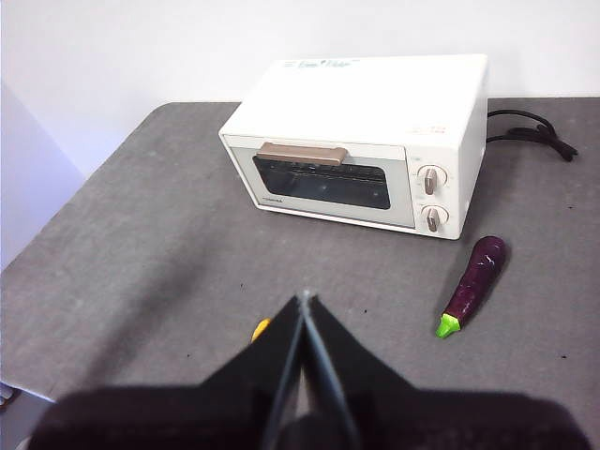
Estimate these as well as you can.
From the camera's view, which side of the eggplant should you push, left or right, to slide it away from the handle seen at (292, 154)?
left
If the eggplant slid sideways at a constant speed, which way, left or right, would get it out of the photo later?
left
